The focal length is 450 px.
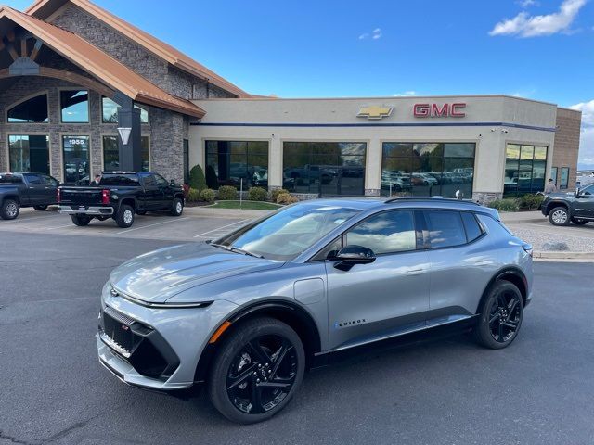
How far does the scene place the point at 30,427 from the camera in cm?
314

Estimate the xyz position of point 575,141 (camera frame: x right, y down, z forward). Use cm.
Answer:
(1971, -574, 3158)

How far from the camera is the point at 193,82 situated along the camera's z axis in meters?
26.5

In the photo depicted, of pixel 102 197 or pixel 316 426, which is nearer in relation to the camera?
pixel 316 426

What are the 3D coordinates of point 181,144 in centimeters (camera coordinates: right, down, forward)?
(-616, -418, 2380)

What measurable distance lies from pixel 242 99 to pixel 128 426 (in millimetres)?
23405

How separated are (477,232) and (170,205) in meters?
14.5

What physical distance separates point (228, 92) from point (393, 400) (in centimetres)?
2928

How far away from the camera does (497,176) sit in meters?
23.0

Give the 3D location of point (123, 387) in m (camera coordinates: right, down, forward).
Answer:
(-1.45, 1.39, 3.75)

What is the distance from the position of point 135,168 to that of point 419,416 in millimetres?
18442

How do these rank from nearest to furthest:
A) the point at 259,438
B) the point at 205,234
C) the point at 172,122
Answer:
the point at 259,438 < the point at 205,234 < the point at 172,122

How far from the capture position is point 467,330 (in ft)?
15.0

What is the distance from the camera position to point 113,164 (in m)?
24.4

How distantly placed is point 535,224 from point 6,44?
83.7ft

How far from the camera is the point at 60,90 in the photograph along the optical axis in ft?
79.9

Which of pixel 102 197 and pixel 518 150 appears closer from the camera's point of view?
pixel 102 197

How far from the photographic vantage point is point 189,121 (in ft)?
83.2

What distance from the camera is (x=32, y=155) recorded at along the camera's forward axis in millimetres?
25250

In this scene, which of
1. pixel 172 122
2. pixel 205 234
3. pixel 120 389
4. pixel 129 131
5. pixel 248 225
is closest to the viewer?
pixel 120 389

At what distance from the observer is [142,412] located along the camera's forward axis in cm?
338

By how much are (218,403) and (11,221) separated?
15934mm
